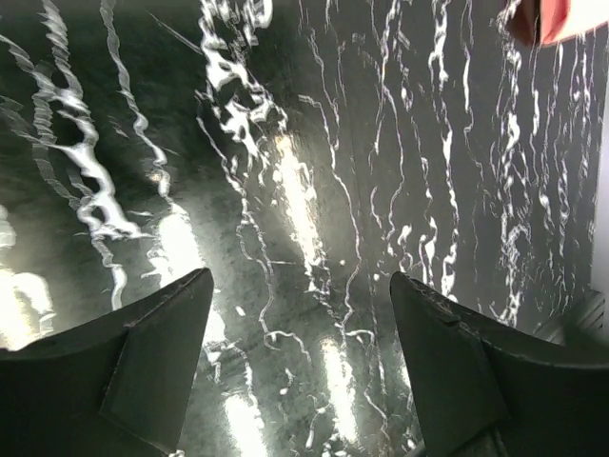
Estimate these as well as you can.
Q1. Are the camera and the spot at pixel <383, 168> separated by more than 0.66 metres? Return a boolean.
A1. false

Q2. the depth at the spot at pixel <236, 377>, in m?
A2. approximately 0.297 metres

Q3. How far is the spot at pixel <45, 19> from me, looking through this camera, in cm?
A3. approximately 18.8 centimetres

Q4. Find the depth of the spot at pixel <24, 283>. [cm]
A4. approximately 20.6 centimetres

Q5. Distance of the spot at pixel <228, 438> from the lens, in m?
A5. approximately 0.306 metres

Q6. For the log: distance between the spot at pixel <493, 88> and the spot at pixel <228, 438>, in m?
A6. approximately 0.438 metres

